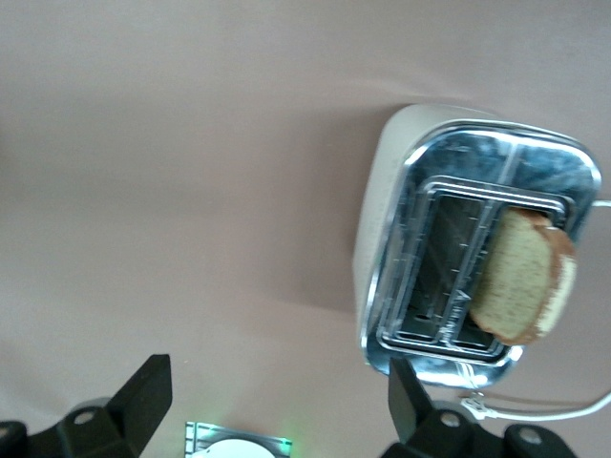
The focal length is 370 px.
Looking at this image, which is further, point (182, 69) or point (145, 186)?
point (145, 186)

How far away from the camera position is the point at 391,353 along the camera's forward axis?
1.142 ft

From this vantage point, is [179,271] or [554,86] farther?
[179,271]

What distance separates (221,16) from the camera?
15.93 inches

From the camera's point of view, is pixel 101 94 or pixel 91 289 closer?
pixel 101 94

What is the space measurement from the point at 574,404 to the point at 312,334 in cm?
43.6

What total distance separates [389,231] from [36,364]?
675 mm

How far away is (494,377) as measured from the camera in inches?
13.66

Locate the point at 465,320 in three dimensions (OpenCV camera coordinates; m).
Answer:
(0.145, 0.083, 0.339)

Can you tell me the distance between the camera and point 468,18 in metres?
0.39

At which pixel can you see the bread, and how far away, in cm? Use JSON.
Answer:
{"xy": [523, 277], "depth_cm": 28.0}

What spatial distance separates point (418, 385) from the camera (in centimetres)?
12.4

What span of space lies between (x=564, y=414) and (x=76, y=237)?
2.641 ft

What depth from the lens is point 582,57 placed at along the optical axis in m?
0.40

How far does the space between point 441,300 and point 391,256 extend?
7.1 cm

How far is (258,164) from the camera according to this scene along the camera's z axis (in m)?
0.47

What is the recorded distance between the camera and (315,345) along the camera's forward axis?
22.68 inches

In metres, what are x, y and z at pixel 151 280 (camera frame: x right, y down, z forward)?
(-0.233, 0.074, 0.548)
